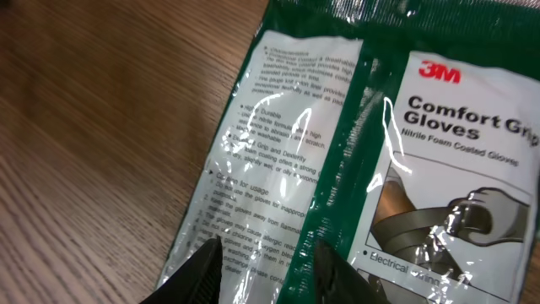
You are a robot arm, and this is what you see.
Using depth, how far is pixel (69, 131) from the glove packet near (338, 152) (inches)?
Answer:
6.1
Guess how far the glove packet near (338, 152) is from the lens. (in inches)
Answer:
4.9
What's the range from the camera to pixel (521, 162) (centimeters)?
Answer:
10.9
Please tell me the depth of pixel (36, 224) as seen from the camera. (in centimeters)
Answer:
15.1
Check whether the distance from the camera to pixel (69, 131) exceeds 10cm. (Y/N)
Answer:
Y
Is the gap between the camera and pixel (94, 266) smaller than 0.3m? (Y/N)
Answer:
Y
